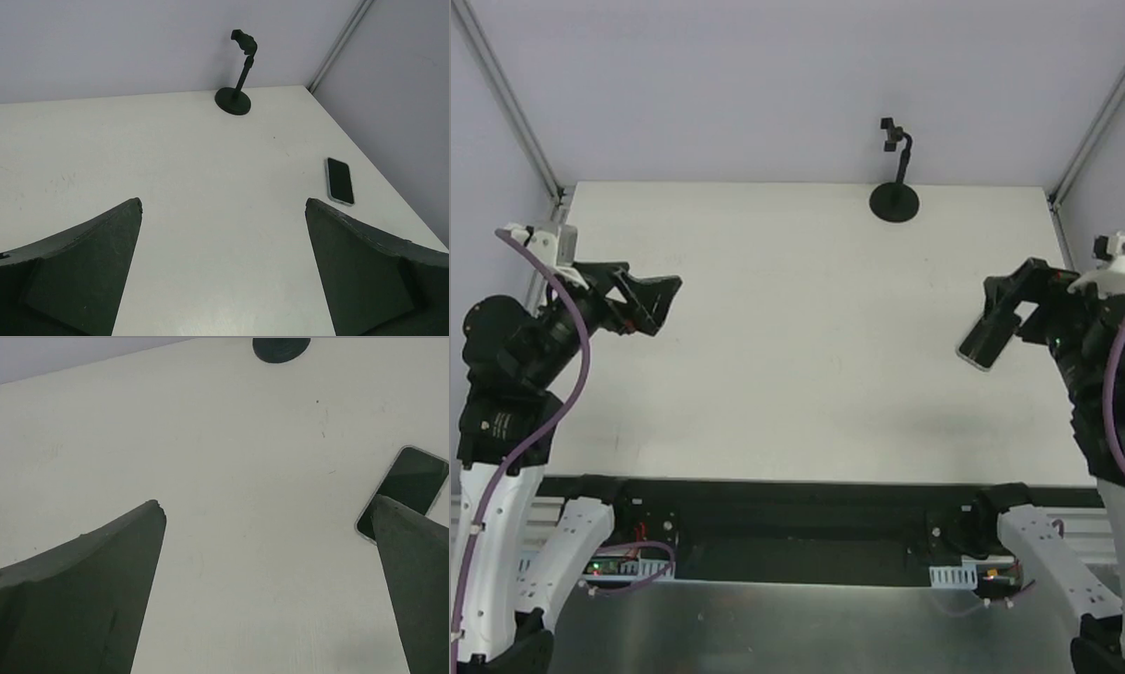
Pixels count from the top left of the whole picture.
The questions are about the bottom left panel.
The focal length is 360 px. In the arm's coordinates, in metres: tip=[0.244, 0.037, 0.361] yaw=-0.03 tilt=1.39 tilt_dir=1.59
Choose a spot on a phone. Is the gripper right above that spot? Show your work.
Phone: pixel (408, 488)
Spot straight below the gripper: (343, 605)
Offset right in the picture ≈ 0.101 m
Offset up in the picture ≈ 0.144 m
Picture right, in the arm's axes = (cos(yaw), sin(yaw)) = (cos(-0.03), sin(-0.03)) = (1.000, -0.030)
Picture up, in the arm's axes = (-sin(yaw), cos(yaw)) = (0.030, 1.000)
Move = offset right · picture right + offset up · picture up = 0.101 · (1.000, -0.030) + 0.144 · (0.030, 1.000) = (0.105, 0.141) m
Goal = tip + move = (0.244, 0.037) + (0.105, 0.141) = (0.349, 0.178) m
Length of the move = √(0.105² + 0.141²) = 0.176 m
Lined up (within 0.02 m)? 0.176 ≥ 0.02, so no
